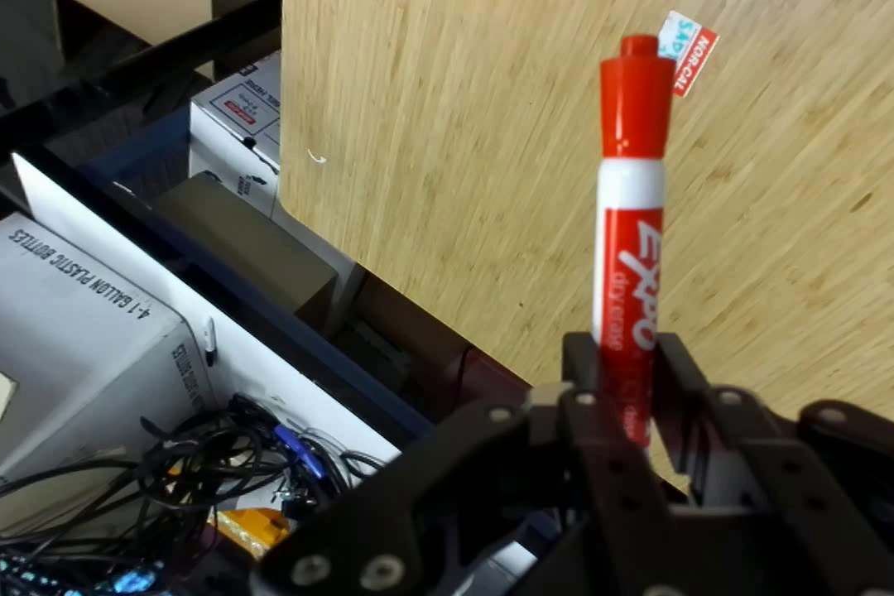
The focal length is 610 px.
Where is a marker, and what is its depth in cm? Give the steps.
Pixel: (636, 73)
Edge pixels: (595, 237), (661, 242)
Apparent size = √((661 − 595)² + (242 − 237)²) = 66 px
Real size ≈ 1.6 cm
Distance = focal length × real size / apparent size = 610 × 1.6 / 66 = 14.8 cm
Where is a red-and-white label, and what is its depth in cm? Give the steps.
Pixel: (632, 224)
Edge pixels: (602, 325), (656, 328)
Apparent size = √((656 − 602)² + (328 − 325)²) = 54 px
Real size ≈ 1.4 cm
Distance = focal length × real size / apparent size = 610 × 1.4 / 54 = 15.8 cm
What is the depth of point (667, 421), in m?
0.155
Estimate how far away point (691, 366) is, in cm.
14.9
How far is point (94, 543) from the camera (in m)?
0.786
